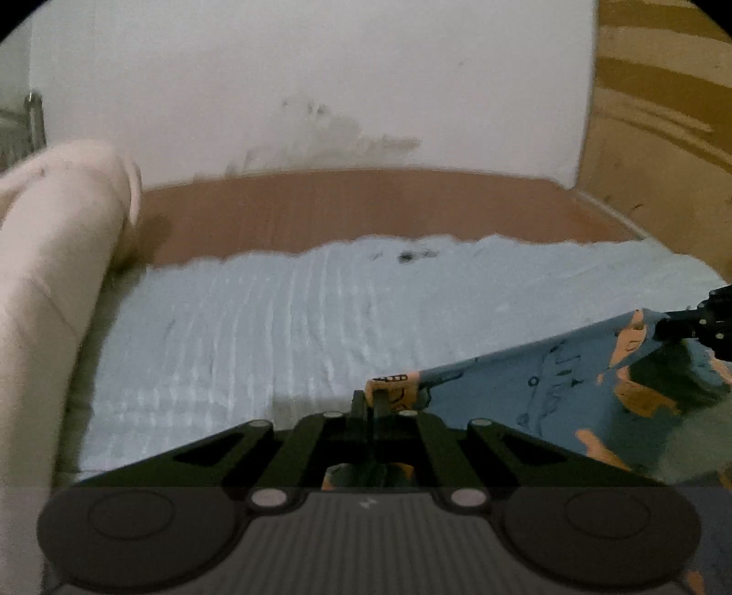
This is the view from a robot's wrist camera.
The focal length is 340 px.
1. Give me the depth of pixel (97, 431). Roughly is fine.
approximately 0.23 m
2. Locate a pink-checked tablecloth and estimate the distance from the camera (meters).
can't see any pink-checked tablecloth
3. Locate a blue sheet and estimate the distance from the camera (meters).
(275, 328), 0.34 m
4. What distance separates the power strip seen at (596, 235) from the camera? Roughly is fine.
not in frame
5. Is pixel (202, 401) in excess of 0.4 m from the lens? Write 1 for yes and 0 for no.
0
